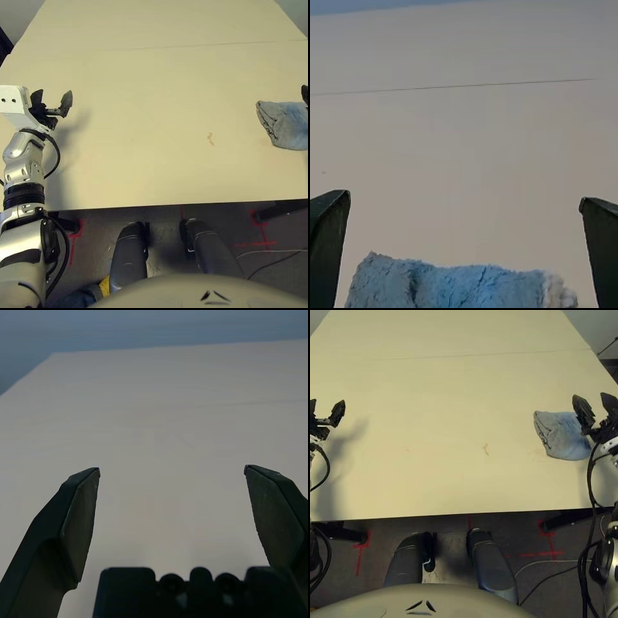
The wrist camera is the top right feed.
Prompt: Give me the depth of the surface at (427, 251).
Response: The camera is 24.4 cm from the surface at (427, 251).

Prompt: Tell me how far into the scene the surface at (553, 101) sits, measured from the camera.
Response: It's about 40.4 cm away.

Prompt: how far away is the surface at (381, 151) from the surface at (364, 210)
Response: Roughly 8.3 cm in a straight line.

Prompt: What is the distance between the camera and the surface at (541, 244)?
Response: About 24.4 cm.

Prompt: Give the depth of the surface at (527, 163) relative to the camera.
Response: Estimated at 31.6 cm.

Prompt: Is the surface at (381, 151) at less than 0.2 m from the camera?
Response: nope

